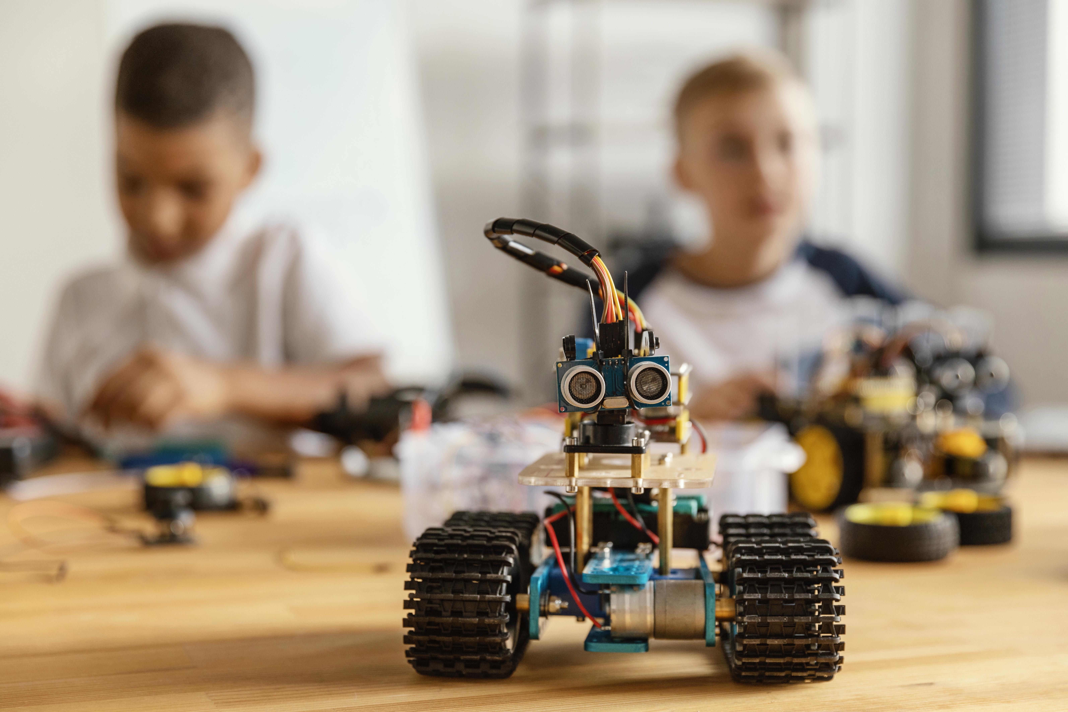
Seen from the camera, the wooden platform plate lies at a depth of 60 cm.
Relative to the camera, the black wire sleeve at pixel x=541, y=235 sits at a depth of 59 cm.
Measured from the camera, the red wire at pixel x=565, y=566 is 62 cm away.
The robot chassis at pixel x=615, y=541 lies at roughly 63 cm from the camera.
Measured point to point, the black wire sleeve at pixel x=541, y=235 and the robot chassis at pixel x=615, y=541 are 13 cm apart.
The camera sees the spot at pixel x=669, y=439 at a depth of 65 cm.
